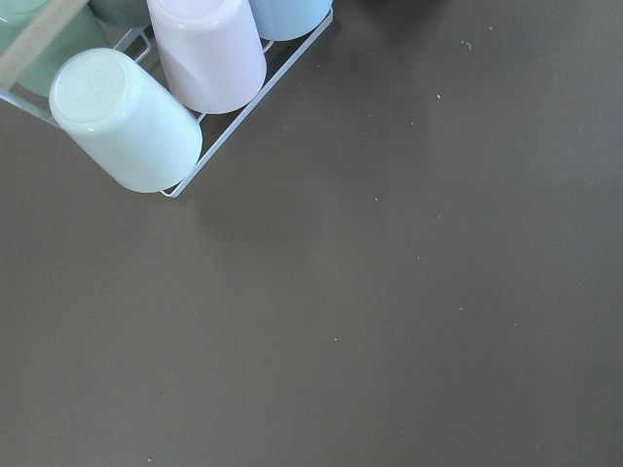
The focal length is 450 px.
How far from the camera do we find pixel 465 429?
0.410m

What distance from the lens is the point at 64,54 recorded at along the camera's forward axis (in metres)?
0.297

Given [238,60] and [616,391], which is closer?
[238,60]

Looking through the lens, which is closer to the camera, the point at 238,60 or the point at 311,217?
the point at 238,60

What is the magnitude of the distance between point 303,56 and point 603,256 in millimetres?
329

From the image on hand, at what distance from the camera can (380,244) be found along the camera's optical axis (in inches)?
16.31

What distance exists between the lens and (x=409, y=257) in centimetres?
41.3

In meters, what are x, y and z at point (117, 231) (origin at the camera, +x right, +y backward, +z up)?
(-0.180, -0.419, 0.005)

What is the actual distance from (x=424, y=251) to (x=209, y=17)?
0.862ft

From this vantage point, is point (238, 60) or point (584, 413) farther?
point (584, 413)

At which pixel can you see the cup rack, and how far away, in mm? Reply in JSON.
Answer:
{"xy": [231, 126], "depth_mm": 410}

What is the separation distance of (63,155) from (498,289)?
0.420m

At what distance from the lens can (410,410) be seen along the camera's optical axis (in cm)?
41.1

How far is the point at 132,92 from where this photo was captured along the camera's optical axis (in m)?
0.261

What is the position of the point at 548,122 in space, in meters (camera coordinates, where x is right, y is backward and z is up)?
(0.216, -0.413, 0.104)

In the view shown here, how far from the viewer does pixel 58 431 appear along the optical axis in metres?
0.417

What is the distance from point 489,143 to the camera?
1.357 ft

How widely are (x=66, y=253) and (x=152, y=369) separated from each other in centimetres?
13.4
